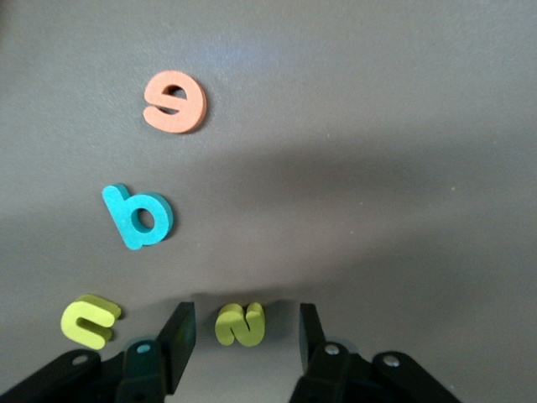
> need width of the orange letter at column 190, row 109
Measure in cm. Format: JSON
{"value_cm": 2.5}
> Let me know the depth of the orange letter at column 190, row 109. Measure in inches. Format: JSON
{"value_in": 5.4}
